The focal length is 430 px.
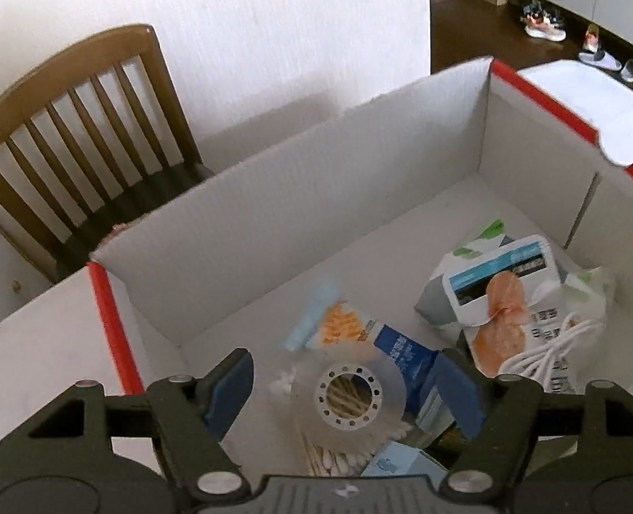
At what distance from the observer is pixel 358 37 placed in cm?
103.1

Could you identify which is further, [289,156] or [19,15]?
[19,15]

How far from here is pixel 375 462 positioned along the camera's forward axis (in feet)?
0.664

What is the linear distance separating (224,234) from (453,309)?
135 mm

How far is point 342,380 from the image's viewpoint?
0.233m

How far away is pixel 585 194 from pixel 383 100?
0.143 m

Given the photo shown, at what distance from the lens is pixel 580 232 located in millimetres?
255

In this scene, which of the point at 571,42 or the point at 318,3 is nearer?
the point at 318,3

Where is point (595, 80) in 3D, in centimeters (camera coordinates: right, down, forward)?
(33.0, -21.3, 39.9)

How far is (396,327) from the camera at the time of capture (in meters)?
0.273

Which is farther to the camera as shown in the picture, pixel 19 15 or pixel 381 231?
pixel 19 15

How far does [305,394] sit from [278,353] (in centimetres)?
4.8

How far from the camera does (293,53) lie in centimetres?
97.9

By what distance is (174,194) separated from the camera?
2.930ft

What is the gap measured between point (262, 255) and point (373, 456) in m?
0.141

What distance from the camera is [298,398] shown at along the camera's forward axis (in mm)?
236

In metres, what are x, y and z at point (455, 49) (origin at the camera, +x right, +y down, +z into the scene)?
(0.677, -1.032, 1.862)

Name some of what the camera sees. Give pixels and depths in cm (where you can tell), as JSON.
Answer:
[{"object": "blue-and-orange packet", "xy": [350, 331], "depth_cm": 24.5}, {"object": "clear tape roll", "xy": [350, 396]}, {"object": "snack pouch", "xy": [503, 297], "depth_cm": 22.2}, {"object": "white cardboard box", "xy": [292, 194], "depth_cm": 25.0}, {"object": "coiled white cable", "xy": [549, 354]}, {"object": "wooden chair", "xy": [87, 125], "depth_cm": 79.2}]
